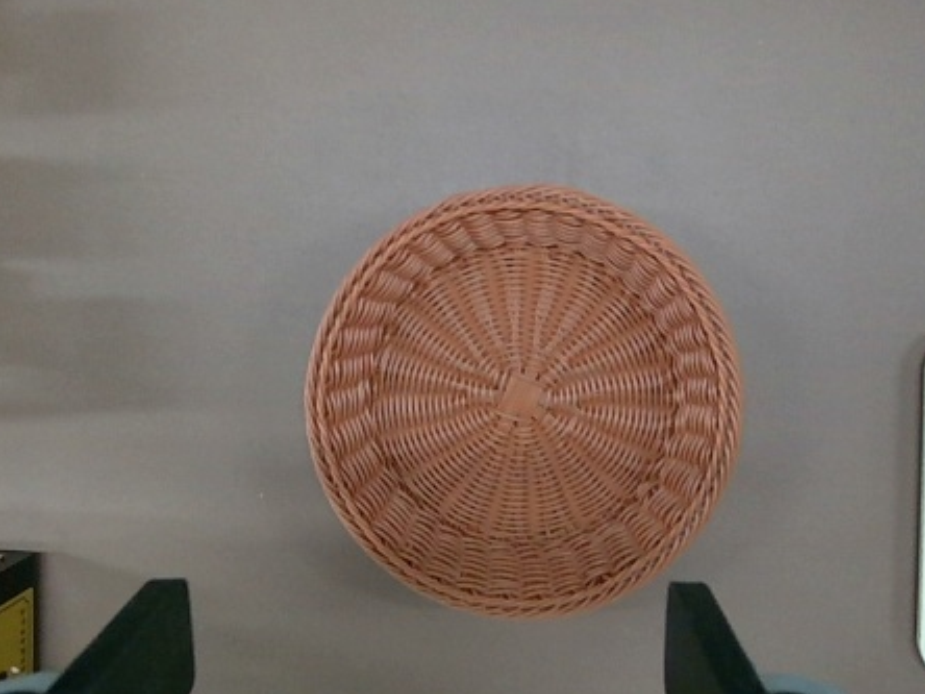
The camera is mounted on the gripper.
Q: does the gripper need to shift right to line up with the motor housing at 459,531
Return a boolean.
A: No motor housing in view, so I can't say.
